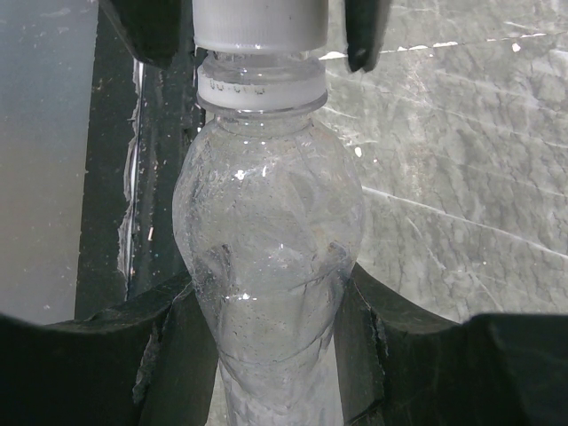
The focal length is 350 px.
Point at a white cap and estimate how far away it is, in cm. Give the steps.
Position in the image: (229, 26)
Edge pixels: (194, 26), (327, 26)
Apparent size = 327 - 194 = 133 px
Real size ≈ 2.8 cm
Depth = focal length * real size / apparent size = 350 * 2.8 / 133 = 7.4 cm
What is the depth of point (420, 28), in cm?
28.2
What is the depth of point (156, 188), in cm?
31.1
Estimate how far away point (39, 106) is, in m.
0.350
